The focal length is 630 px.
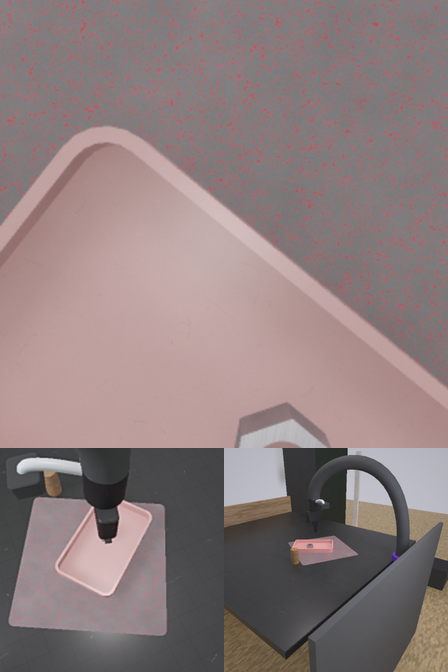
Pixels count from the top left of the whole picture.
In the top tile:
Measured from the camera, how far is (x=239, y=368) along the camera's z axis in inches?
9.14

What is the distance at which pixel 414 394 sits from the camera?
23.3 cm

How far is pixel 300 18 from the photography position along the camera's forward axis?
0.227 meters

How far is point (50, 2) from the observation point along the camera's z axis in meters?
0.226

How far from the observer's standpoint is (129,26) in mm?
226

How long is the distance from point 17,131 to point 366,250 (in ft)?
0.441

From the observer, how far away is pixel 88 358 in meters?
0.232

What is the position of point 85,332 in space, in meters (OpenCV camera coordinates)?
(-0.051, 0.040, 0.231)

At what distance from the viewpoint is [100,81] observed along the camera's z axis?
22.8cm

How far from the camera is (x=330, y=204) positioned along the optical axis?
0.231 meters

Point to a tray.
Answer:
[167, 361]

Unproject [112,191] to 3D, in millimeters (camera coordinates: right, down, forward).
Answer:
(-40, -12, 227)

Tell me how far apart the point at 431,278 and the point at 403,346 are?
0.027 meters
